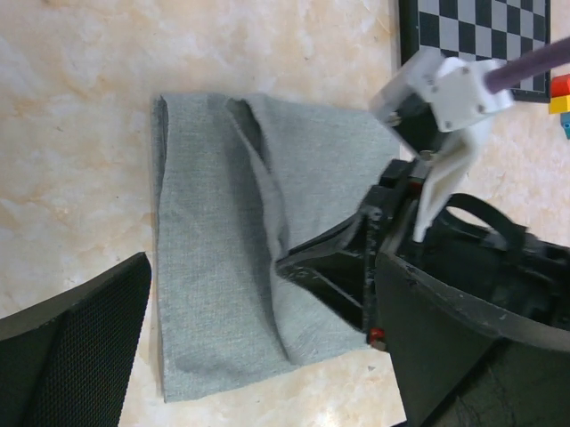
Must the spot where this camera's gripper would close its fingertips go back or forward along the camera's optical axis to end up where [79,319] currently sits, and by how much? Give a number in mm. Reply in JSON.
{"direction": "back", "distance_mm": 61}

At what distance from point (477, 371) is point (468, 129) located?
98 mm

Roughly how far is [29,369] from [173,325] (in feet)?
0.80

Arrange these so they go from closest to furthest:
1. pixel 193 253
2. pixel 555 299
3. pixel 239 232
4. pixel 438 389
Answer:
1. pixel 438 389
2. pixel 555 299
3. pixel 193 253
4. pixel 239 232

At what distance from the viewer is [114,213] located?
272 millimetres

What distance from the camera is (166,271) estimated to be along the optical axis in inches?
11.60

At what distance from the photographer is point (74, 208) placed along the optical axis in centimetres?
25.7

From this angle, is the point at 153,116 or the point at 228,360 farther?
the point at 228,360

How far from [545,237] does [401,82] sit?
2.084 feet

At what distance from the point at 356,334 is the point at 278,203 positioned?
0.17 metres

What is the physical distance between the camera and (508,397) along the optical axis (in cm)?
7.1

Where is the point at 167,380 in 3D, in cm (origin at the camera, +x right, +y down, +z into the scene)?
(-9.4, 13.3, 30.0)

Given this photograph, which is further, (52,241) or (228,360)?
(228,360)

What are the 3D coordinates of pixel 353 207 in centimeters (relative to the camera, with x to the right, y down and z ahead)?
(6.9, -0.6, 40.3)

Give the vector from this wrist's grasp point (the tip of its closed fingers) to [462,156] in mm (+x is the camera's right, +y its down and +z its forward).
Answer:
(79, -42, 7)

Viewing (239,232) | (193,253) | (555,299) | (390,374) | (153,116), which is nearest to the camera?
(555,299)

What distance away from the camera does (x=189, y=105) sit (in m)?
0.30

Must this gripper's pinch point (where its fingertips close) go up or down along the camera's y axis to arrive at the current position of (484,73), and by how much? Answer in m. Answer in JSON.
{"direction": "up", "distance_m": 0.069}

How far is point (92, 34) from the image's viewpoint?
0.849 feet

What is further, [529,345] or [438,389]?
[438,389]

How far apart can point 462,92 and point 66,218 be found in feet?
0.81

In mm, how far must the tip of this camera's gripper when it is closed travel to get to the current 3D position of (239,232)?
183

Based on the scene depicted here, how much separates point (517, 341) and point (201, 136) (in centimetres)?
27.4

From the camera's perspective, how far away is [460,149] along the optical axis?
0.509ft

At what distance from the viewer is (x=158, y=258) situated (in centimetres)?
29.1

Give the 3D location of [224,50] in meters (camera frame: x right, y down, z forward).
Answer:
(-0.051, -0.136, 0.316)

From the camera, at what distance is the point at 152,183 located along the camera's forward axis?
0.942 feet
